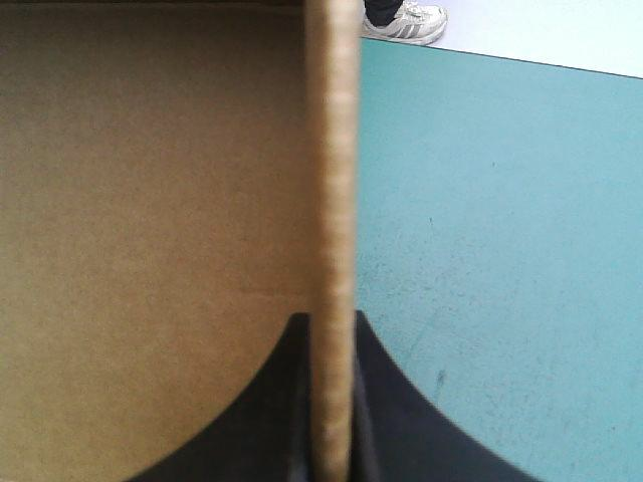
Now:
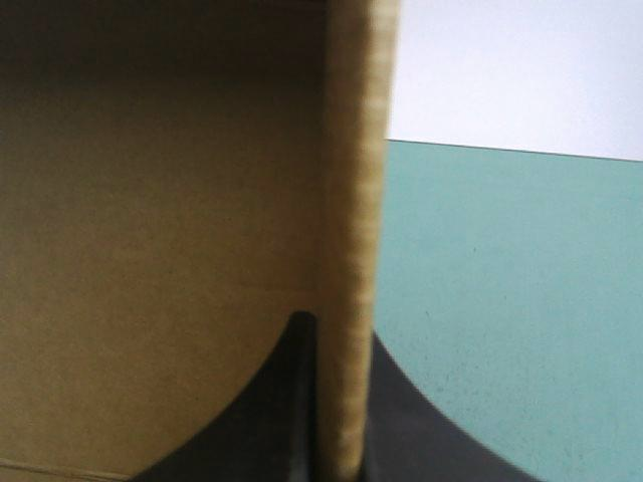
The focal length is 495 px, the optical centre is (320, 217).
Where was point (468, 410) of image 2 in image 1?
[450, 306]
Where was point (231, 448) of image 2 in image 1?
on the gripper
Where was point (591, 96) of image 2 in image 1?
out of view
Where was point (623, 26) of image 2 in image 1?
out of view
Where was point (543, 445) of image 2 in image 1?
[516, 346]
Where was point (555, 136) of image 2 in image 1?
[607, 52]
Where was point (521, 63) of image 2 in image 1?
out of view
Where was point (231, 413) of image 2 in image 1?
on the gripper
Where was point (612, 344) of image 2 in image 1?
[614, 265]
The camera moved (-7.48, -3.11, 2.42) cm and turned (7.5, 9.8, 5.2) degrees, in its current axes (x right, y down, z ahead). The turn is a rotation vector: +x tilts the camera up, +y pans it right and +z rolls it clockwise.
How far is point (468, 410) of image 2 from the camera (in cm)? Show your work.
Same point in image 1: (450, 306)
Lens distortion: small
Corrected for the turn = (450, 306) rotated by (-7.5, -9.8, -5.2) degrees = (376, 363)
Shift in x = 376 - 468 = -92 px
Pixels from centre = 376 - 320 = 56 px
Depth = (focal length * move right - pixels from centre * move ahead) / shift = (495 * (-7.48) - 56 * 2.42) / (-92) = (-3702.6 - 135.52) / (-92) = -3838.12 / (-92) = 41.7 cm
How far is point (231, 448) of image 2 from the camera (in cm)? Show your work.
Same point in image 1: it moves with the camera, so can't triangulate
Depth by eye ≈ 6.6 cm
